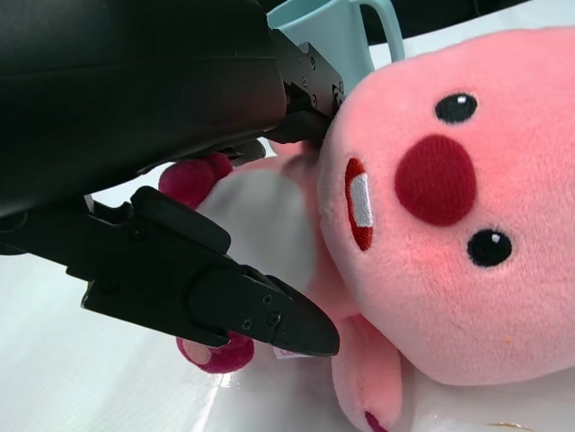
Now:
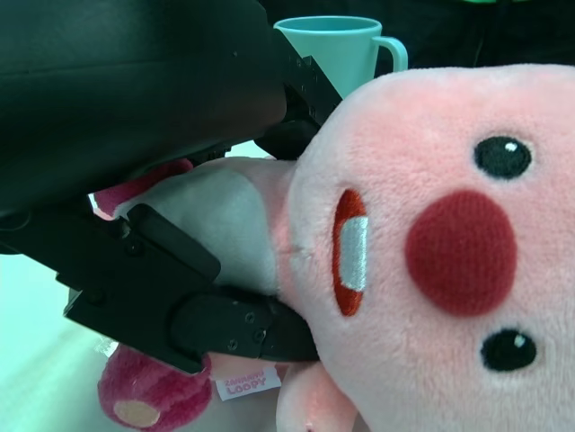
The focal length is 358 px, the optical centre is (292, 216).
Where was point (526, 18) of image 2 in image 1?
out of view
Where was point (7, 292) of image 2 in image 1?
[139, 361]
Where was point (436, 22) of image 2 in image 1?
out of view
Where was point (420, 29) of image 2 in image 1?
out of view
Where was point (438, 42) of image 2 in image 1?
out of view
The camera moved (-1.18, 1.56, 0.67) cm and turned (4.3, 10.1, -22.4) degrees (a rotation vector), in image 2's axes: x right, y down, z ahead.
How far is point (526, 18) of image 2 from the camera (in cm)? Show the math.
In image 1: out of view, so can't triangulate
Estimated depth ~ 52.4 cm
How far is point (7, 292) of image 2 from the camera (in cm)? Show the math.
In image 1: (139, 361)
Lens distortion: small
With the camera's turn undone = (139, 361) rotated by (-4.3, -10.1, 22.4) degrees = (-6, 318)
Shift in y = 318 - 292 = 26 px
Pixels from centre = 318 - 216 = 102 px
Depth = (focal length * move down - pixels from centre * move ahead) / shift = (358 * 1.56 - 102 * 0.67) / 26 = (558.48 - 68.34) / 26 = 490.14 / 26 = 18.9 cm
